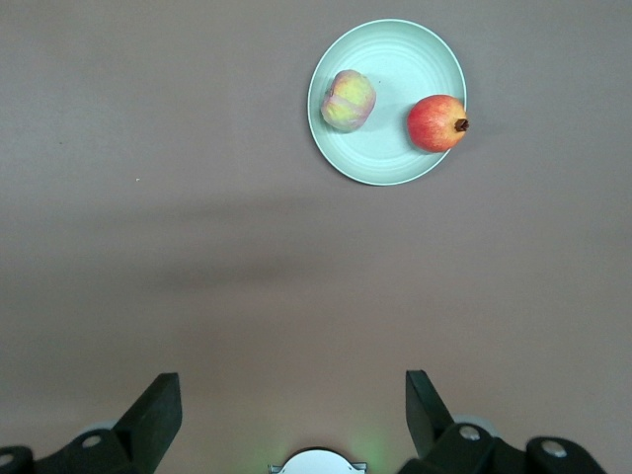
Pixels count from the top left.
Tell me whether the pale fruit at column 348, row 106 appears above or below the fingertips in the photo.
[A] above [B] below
[A] above
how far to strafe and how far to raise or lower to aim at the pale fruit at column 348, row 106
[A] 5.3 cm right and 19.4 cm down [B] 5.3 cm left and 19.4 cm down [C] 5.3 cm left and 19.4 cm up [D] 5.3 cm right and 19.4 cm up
[D] 5.3 cm right and 19.4 cm up
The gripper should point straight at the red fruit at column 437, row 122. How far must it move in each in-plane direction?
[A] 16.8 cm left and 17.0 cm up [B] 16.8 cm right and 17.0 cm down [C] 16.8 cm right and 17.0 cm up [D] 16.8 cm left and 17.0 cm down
[C] 16.8 cm right and 17.0 cm up
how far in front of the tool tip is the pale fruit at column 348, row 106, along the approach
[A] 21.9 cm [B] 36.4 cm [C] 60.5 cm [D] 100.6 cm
[B] 36.4 cm
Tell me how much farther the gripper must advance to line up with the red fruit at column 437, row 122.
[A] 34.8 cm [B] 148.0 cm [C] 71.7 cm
[A] 34.8 cm
